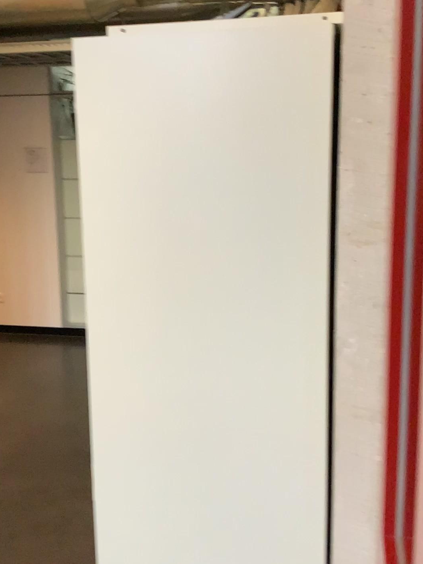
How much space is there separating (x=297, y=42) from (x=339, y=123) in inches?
7.2

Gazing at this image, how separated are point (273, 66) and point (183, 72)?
0.56 ft

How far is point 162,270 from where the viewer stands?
128 centimetres

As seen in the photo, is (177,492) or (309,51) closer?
(309,51)

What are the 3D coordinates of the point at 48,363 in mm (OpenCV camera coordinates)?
(-1270, 633, 5020)

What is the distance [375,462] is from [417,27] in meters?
0.70

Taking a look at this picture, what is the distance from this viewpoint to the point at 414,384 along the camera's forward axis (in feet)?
3.12

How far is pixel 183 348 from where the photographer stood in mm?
1306

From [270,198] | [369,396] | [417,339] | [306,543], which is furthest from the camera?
[306,543]

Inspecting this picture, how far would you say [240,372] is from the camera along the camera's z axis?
129 centimetres

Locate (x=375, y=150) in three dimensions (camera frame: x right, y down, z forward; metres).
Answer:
(0.26, -0.21, 1.01)

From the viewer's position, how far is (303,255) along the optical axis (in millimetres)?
1211

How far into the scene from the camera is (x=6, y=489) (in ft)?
10.7

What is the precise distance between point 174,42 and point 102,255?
0.44 meters

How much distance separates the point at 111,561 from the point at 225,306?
641 mm

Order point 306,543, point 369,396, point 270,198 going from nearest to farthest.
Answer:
point 369,396
point 270,198
point 306,543

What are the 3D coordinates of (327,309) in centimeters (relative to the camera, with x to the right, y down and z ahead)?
(22, 5, 120)

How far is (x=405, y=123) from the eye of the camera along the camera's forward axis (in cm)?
90

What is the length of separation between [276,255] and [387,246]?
0.30m

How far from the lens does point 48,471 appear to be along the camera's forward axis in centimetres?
343

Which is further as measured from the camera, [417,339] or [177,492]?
[177,492]

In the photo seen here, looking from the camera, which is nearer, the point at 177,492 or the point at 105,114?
the point at 105,114

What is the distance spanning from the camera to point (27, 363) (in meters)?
5.00
